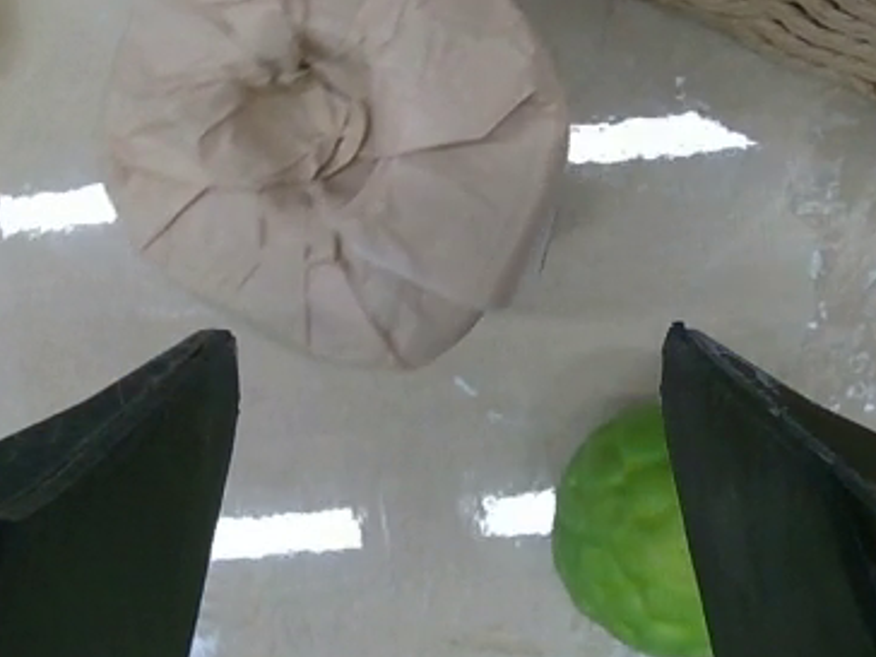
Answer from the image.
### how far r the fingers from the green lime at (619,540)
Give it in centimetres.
That's about 13.1 cm.

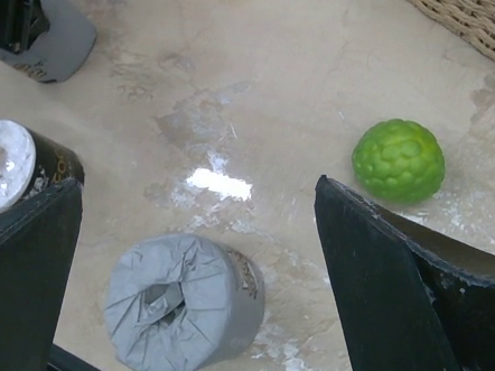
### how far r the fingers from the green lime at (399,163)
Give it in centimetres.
That's about 26.3 cm.

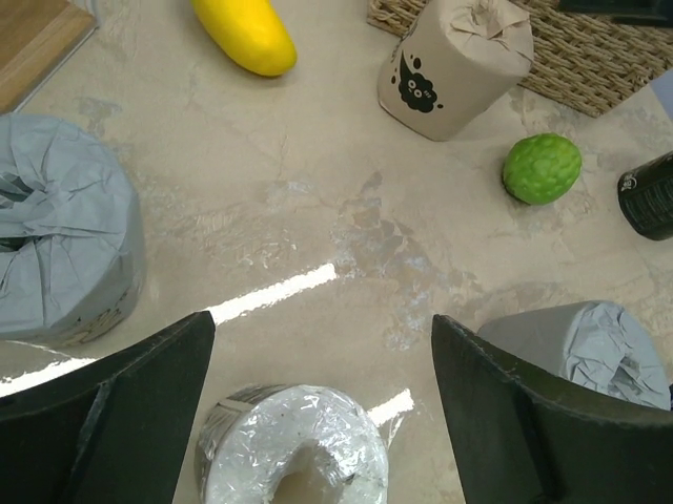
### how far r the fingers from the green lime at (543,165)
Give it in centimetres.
That's about 35.3 cm.

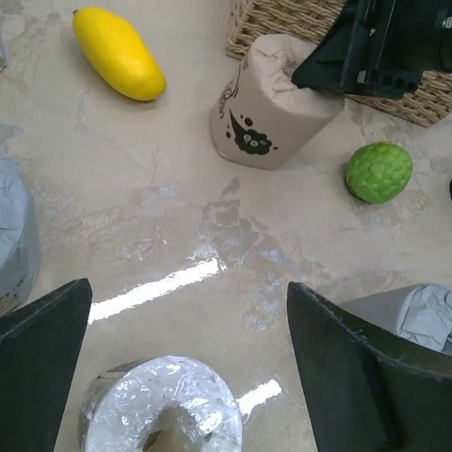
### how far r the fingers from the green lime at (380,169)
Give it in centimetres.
That's about 36.0 cm.

